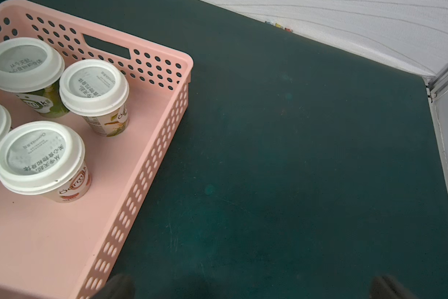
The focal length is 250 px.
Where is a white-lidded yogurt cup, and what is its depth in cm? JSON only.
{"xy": [40, 153], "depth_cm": 25.1}
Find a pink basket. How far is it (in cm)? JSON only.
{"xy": [1, 260], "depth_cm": 26.1}
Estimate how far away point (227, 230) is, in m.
0.324
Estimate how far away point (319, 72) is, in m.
0.513
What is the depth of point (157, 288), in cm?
27.8
